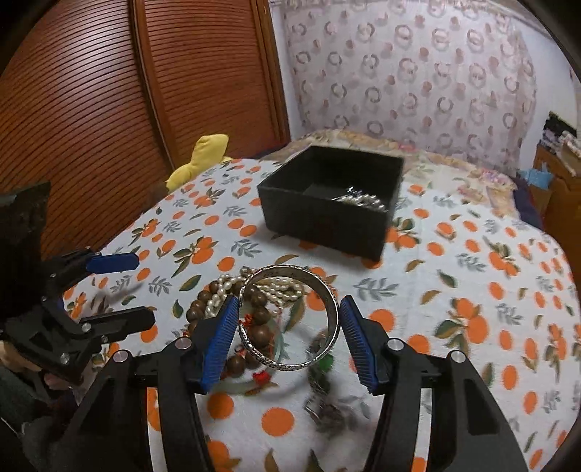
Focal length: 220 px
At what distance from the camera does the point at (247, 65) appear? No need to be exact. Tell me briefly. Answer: I'd say 0.87 meters.
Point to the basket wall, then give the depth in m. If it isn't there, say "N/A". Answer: N/A
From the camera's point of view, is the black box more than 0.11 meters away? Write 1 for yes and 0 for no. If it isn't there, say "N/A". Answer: 1
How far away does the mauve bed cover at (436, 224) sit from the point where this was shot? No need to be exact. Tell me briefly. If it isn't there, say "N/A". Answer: N/A
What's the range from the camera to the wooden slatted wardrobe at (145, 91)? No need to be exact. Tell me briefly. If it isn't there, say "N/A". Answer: It's 0.56 meters away.
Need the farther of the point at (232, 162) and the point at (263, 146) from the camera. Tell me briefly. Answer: The point at (263, 146) is deeper.
